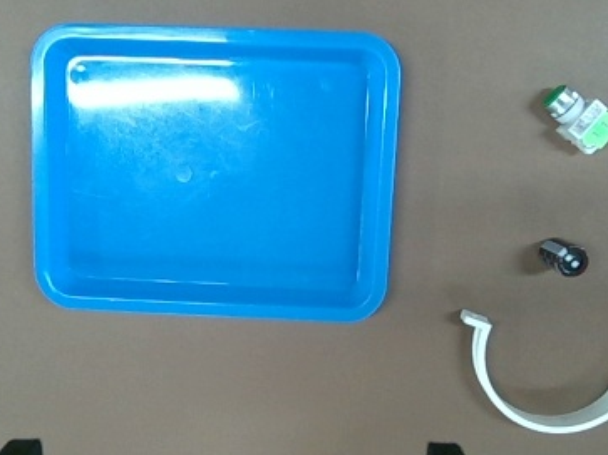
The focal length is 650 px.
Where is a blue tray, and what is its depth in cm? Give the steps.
Position in the image: (211, 164)
Endpoints: (33, 164), (393, 178)
Span in the image = sqrt((393 - 33)**2 + (178 - 164)**2) = 360 px
True span ~ 33.3 cm
Distance from the camera = focal length * true span / span in the image = 650 * 33.3 / 360 = 60.1 cm
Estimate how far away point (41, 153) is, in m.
0.600
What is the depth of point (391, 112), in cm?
58.6
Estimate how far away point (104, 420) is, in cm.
66.8
